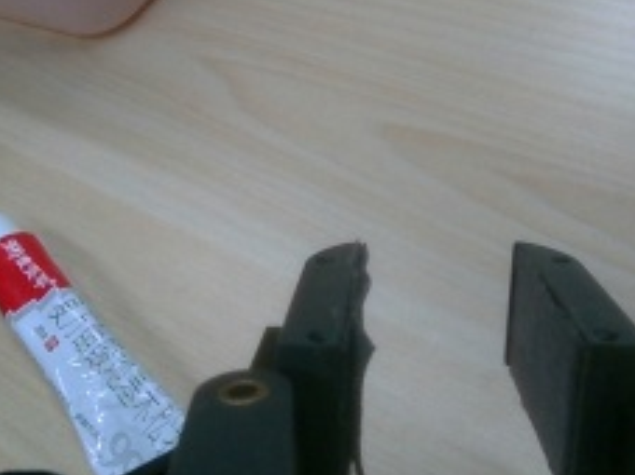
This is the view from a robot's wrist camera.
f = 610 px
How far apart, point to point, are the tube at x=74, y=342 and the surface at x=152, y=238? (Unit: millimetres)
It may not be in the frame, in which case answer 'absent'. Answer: 45 mm
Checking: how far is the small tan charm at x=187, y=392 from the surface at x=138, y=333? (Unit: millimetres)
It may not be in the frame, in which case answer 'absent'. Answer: absent
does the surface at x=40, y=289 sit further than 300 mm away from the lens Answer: No
